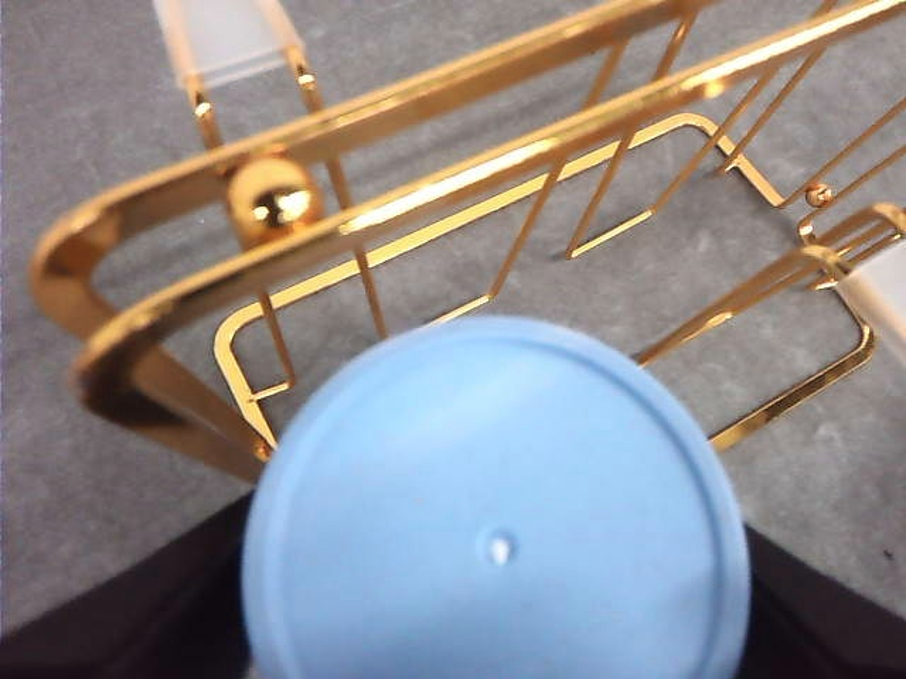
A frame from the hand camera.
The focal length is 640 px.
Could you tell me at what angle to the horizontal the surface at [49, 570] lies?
0 degrees

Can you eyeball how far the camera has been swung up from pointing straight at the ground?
20 degrees

